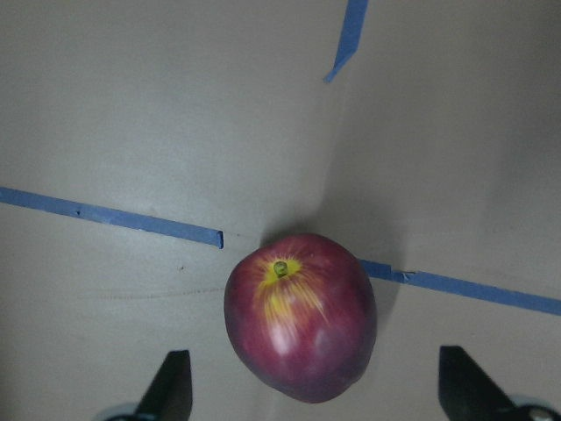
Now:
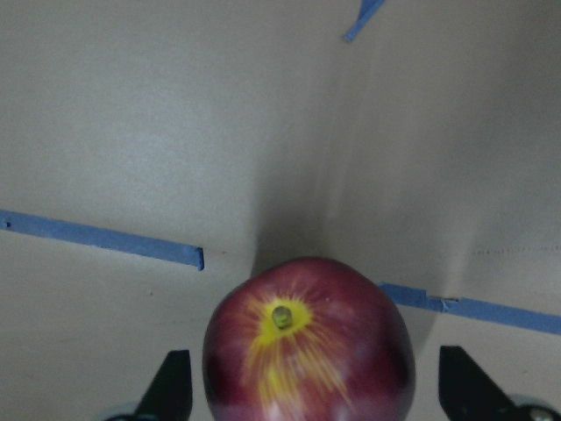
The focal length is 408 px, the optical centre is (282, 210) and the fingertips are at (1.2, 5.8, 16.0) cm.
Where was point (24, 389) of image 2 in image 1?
[76, 350]
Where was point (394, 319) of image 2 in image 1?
[360, 270]
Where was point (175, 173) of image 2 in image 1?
[205, 174]
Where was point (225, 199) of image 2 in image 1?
[240, 194]
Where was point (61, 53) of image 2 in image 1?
[125, 89]
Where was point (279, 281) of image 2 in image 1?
[279, 247]
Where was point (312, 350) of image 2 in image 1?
[300, 283]
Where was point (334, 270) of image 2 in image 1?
[318, 238]
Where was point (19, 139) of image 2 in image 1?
[91, 149]
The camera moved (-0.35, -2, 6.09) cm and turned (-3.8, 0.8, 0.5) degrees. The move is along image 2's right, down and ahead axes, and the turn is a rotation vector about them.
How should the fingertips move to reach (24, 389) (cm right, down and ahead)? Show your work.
In image 1: (76, 350)
Lens distortion: small
With the camera's turn undone = (76, 350) rotated by (3.8, -0.8, -0.5) degrees = (74, 323)
Parallax in y = 323 - 389 = -66 px
Pixels from centre = 323 - 210 = 113 px
Depth = (focal length * move down - pixels from centre * move ahead) / parallax = (408 * (-2) - 113 * 6.09) / (-66) = (-816 - 688.17) / (-66) = -1504.17 / (-66) = 22.8 cm
Right of the camera ~ -14.6 cm
Down from the camera ~ 10.1 cm
From the fingertips = (right, down, depth) - fingertips = (-14.6, 10.1, 22.8) - (1.2, 5.8, 16.0) = (-15.8, 4.3, 6.8) cm
Between the fingers? no
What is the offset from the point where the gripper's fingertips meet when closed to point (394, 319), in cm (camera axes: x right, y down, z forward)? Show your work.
In image 1: (360, 270)
Lens distortion: small
With the camera's turn undone = (360, 270) rotated by (3.8, -0.8, -0.5) degrees = (354, 242)
Parallax in y = 242 - 319 = -77 px
Pixels from centre = 242 - 210 = 32 px
Depth = (focal length * move down - pixels from centre * move ahead) / parallax = (408 * (-2) - 32 * 6.09) / (-77) = (-816 - 194.88) / (-77) = -1010.88 / (-77) = 13.1 cm
Right of the camera = (x - centre x) * depth / focal length = (394 - 282) * 13.1 / 408 = 3.6 cm
Down from the camera = (y - centre y) * depth / focal length = (319 - 210) * 13.1 / 408 = 3.5 cm
From the fingertips = (right, down, depth) - fingertips = (3.6, 3.5, 13.1) - (1.2, 5.8, 16.0) = (2.4, -2.3, -2.9) cm
Between the fingers? no
